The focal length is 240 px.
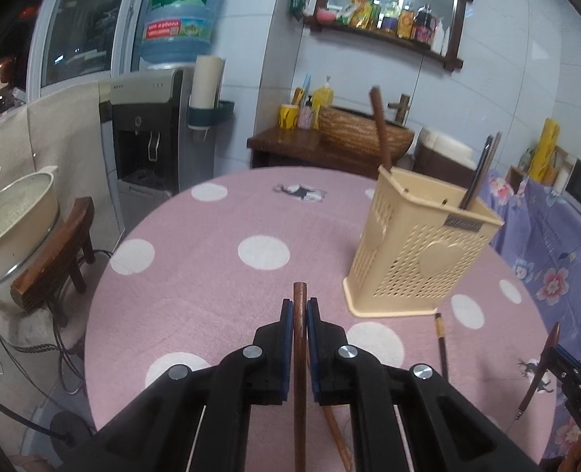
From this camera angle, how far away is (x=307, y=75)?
38.81 inches

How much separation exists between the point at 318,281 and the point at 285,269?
0.04 m

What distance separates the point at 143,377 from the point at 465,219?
32.7 cm

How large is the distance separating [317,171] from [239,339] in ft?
1.61

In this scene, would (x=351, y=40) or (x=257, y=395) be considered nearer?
(x=257, y=395)

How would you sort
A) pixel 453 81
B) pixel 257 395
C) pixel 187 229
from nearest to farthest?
pixel 257 395 < pixel 187 229 < pixel 453 81

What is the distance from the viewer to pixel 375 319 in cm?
25.8

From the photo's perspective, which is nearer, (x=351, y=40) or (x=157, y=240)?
(x=157, y=240)

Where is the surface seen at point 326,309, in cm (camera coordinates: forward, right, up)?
(26.4, 4.0, -8.3)

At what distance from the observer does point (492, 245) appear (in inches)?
25.18

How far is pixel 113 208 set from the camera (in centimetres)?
80.4

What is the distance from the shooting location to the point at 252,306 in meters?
0.25

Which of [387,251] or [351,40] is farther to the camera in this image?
[351,40]

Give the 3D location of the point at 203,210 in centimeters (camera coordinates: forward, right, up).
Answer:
(38.8, -14.8, 4.4)

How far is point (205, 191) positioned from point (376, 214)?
335 millimetres

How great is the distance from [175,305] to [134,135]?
2.481 feet

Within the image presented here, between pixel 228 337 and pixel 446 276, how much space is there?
244 mm

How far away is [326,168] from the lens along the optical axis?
31.09 inches

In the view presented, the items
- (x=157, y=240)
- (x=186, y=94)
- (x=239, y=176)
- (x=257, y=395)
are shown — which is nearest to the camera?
(x=257, y=395)

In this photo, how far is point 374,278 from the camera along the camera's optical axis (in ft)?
0.74

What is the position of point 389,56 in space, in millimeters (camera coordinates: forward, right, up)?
(838, 459, 861)

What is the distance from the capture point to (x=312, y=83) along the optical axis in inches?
40.10

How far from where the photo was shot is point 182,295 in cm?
24.6
